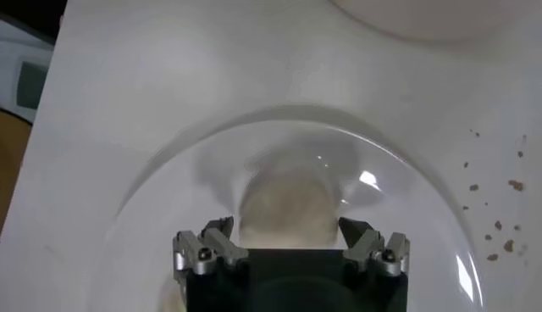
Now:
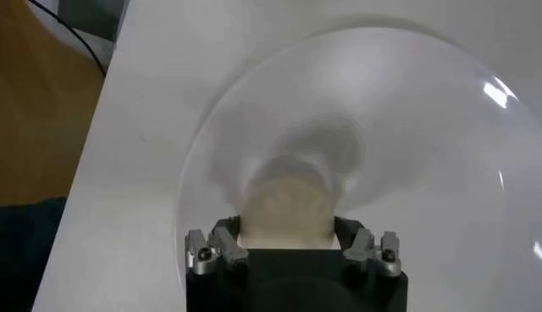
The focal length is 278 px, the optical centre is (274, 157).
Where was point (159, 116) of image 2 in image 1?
[70, 224]
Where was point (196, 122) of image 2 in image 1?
[108, 226]
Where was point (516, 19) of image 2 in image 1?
[405, 87]
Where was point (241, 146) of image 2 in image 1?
[153, 246]
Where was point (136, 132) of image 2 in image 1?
[47, 244]
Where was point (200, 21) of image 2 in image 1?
[105, 126]
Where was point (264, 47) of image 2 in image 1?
[169, 143]
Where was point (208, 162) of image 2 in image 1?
[120, 268]
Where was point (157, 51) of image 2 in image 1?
[64, 160]
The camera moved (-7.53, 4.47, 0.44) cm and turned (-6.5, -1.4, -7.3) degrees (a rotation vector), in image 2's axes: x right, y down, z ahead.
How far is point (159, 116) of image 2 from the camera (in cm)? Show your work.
Match in image 1: (70, 224)
Lens distortion: small
With the camera's turn undone = (70, 224) rotated by (6.5, 1.4, 7.3) degrees = (79, 166)
Shift in x = 79 − 159 = -80 px
Pixels from centre = 79 − 274 = -195 px
Depth = (focal length × move right − pixels from centre × move ahead) / shift = (278 × (-7.53) − (-195) × 0.44) / (-80) = (-2093.34 − (-85.8)) / (-80) = -2007.54 / (-80) = 25.1 cm
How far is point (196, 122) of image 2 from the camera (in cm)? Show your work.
Match in image 1: (108, 226)
Lens distortion: small
With the camera's turn undone = (108, 226) rotated by (6.5, 1.4, 7.3) degrees = (115, 172)
Shift in x = 115 − 196 = -81 px
Pixels from centre = 115 − 274 = -159 px
Depth = (focal length × move right − pixels from centre × move ahead) / shift = (278 × (-7.53) − (-159) × 0.44) / (-81) = (-2093.34 − (-69.96)) / (-81) = -2023.38 / (-81) = 25.0 cm
